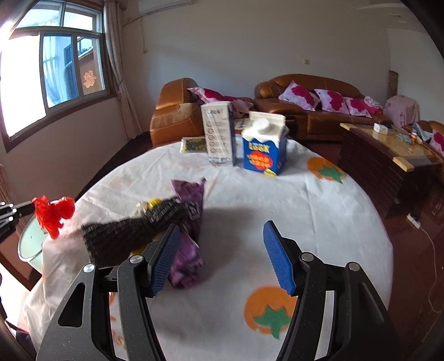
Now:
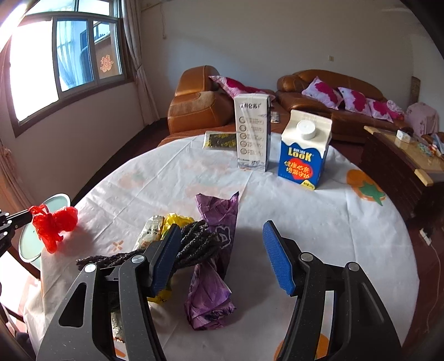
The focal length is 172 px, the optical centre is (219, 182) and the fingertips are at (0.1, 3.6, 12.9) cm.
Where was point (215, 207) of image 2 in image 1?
[185, 188]
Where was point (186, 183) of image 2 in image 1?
[166, 181]
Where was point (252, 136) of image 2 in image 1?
[219, 137]
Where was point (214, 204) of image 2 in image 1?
[184, 185]
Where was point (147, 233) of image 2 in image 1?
[135, 214]
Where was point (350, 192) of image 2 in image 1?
[310, 175]
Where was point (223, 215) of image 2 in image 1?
[191, 193]
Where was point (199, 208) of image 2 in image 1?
[174, 190]
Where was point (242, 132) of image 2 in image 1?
[210, 134]
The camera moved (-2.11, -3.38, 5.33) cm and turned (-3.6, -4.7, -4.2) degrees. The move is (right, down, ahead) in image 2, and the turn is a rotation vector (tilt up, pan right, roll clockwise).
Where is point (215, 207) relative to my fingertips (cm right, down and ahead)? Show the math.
In image 1: (185, 188)
Lens distortion: small
With the camera's turn undone = (185, 188) rotated by (3.6, 4.7, 4.2) degrees = (199, 175)
Disparity in y = 175 - 207 = -32 px
Pixels from centre = 175 - 182 = -7 px
Depth = (focal length * move down - pixels from centre * move ahead) / disparity = (172 * (-3.38) - (-7) * 5.33) / (-32) = (-581.36 - (-37.31)) / (-32) = -544.05 / (-32) = 17.0 cm
Right of the camera = (x - centre x) * depth / focal length = (215 - 219) * 17.0 / 172 = -0.4 cm
Down from the camera = (y - centre y) * depth / focal length = (207 - 182) * 17.0 / 172 = 2.5 cm
Offset = (right, down, depth) - fingertips = (-0.4, 2.5, 17.0) - (0.1, 3.6, 12.9) = (-0.5, -1.1, 4.1) cm
Between the fingers? no
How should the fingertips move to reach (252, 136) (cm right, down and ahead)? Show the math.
In image 1: (219, 137)
Lens distortion: too large to triangulate
Depth: about 27.3 cm
Right of the camera: about 5.5 cm
Down from the camera: about -7.6 cm
Offset = (right, down, depth) - fingertips = (5.5, -7.6, 27.3) - (0.1, 3.6, 12.9) = (5.4, -11.2, 14.4) cm
Between the fingers? no
